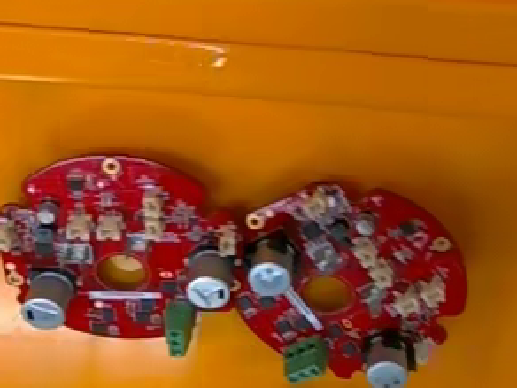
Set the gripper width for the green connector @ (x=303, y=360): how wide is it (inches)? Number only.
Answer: 0.7
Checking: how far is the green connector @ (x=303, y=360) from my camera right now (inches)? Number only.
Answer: 10.9
